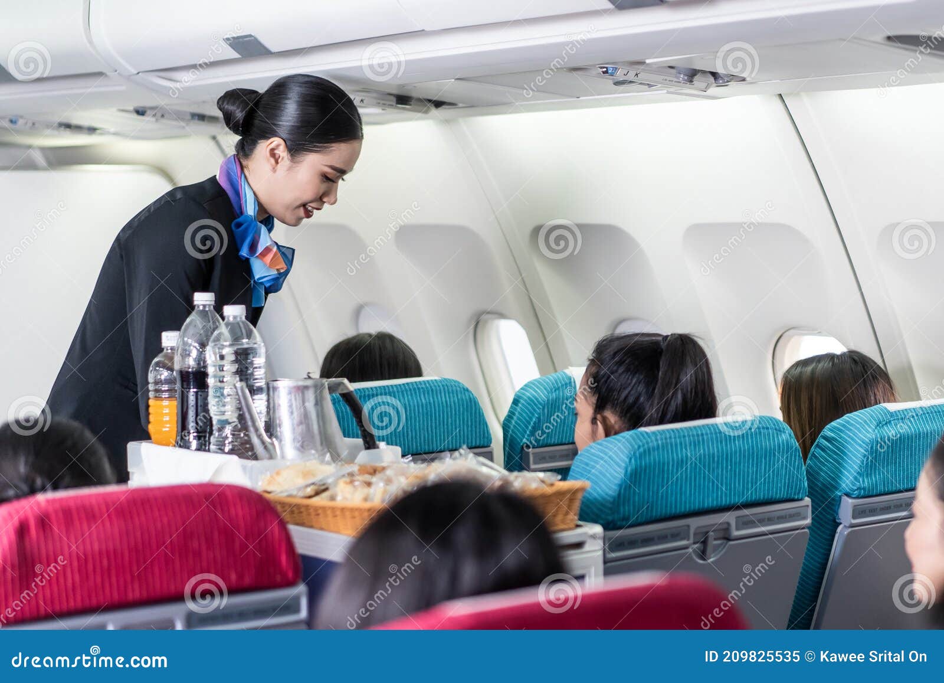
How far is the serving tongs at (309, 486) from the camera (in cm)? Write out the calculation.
Endpoints: (269, 493), (357, 467)
Physical size ≈ 16.5 cm
Apparent size = sqrt((357 - 269)^2 + (493 - 467)^2) = 92 px
Focal length ≈ 990 px
Distance = focal length * physical size / apparent size = 990 * 16.5 / 92 = 177.6 cm
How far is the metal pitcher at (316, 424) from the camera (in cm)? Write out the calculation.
Endpoints: (245, 423), (370, 424)
Physical size ≈ 28.0 cm
Apparent size = sqrt((370 - 245)^2 + (424 - 423)^2) = 125 px
Distance = focal length * physical size / apparent size = 990 * 28.0 / 125 = 221.8 cm
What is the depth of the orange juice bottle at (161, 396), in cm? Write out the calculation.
Endpoints: (164, 331), (161, 445)
Physical size ≈ 27.6 cm
Apparent size = sqrt((164 - 161)^2 + (445 - 331)^2) = 114 px
Distance = focal length * physical size / apparent size = 990 * 27.6 / 114 = 239.7 cm
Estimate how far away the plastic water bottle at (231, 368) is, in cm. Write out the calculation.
Endpoints: (236, 304), (240, 458)
Physical size ≈ 35.0 cm
Apparent size = sqrt((240 - 236)^2 + (458 - 304)^2) = 154 px
Distance = focal length * physical size / apparent size = 990 * 35.0 / 154 = 225.0 cm
